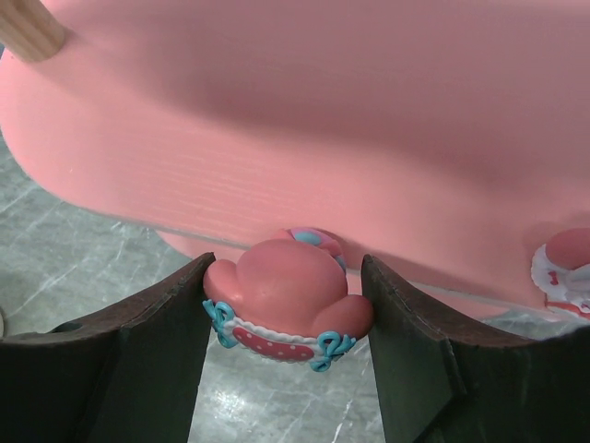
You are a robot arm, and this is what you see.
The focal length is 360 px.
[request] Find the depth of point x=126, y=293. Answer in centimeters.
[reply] 36.0 cm.
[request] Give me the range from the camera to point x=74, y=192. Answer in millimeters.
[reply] 176 mm.
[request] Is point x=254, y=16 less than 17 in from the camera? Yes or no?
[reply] Yes.
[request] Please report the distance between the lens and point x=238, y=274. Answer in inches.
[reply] 4.7 in.
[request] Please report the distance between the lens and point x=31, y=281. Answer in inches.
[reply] 14.5 in.
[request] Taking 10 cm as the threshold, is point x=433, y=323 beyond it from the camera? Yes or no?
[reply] No.
